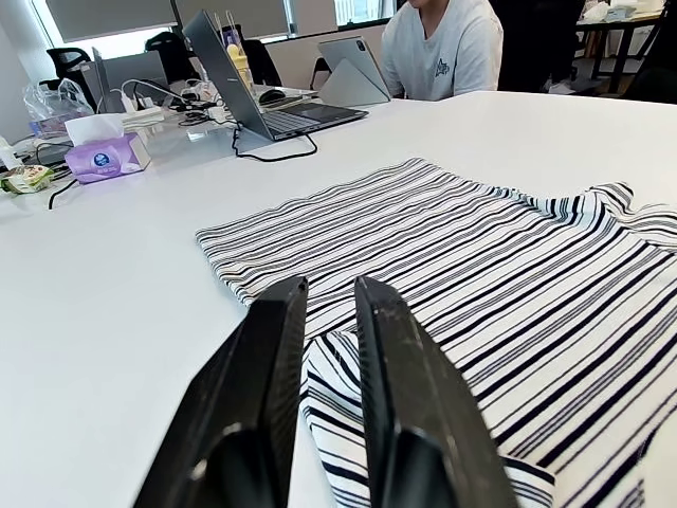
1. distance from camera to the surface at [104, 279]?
32.6 centimeters
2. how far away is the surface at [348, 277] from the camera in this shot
27.3 centimeters
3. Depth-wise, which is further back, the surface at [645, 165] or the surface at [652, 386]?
The surface at [645, 165]
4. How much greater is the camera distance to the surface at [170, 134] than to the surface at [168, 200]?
37.5 centimeters
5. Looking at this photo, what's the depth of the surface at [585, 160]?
41.0 centimeters
